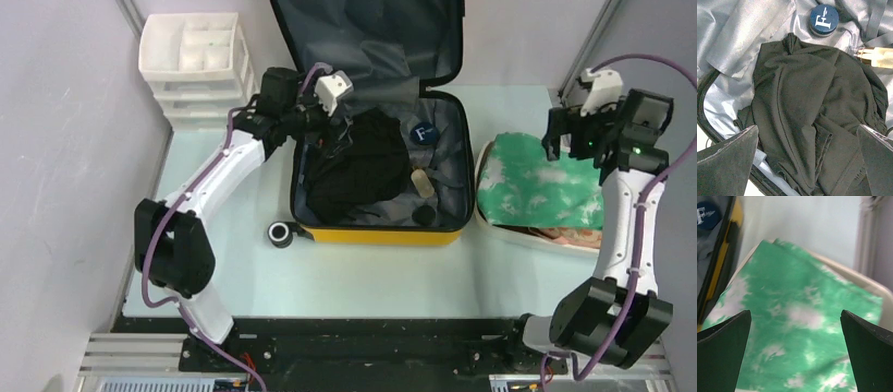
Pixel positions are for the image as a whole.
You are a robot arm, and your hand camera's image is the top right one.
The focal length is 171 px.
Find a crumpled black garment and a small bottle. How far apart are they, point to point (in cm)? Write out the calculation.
Crumpled black garment: pixel (812, 113), depth ≈ 27.8 cm
Small bottle: pixel (886, 58), depth ≈ 32.5 cm
Offset in the image plane ≈ 17.6 cm
Depth offset = 32.5 - 27.8 = 4.7 cm
Total distance = √(offset in the image plane² + depth offset²) = √(17.6² + 4.7²) = 18.2 cm
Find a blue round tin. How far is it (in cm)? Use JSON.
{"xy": [823, 18], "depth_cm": 36.7}
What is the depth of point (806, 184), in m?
0.274
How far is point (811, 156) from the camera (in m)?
0.278
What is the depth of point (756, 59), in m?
0.353
